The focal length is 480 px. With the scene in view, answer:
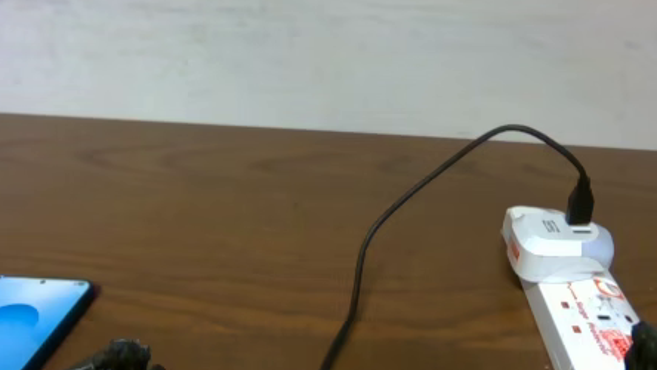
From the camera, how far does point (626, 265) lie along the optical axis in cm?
37.2

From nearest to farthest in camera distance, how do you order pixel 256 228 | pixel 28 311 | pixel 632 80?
1. pixel 28 311
2. pixel 256 228
3. pixel 632 80

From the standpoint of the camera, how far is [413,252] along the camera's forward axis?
0.39 metres

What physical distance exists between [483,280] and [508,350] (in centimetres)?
7.0

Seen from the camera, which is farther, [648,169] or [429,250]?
[648,169]

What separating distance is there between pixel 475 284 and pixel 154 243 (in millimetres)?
259

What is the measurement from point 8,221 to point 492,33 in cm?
52.0

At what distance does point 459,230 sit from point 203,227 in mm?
224

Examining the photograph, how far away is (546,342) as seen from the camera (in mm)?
299

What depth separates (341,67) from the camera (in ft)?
1.93

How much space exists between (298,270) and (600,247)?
223mm

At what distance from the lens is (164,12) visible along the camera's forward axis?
0.59 metres

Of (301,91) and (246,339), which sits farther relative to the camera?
(301,91)

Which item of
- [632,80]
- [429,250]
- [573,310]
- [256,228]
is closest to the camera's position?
[573,310]

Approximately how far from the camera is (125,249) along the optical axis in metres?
0.40

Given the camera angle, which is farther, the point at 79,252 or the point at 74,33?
the point at 74,33

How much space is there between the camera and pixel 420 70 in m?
0.58

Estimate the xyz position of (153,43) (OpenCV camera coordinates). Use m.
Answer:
(-0.208, -0.169, 0.604)

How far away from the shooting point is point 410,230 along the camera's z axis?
1.375 ft

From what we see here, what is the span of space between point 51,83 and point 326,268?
48.0cm

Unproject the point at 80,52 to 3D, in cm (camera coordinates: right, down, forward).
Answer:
(-30.0, -16.1, 62.0)

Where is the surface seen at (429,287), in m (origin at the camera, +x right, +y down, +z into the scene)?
(0.077, 0.077, 0.352)

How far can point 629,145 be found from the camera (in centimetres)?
58.8
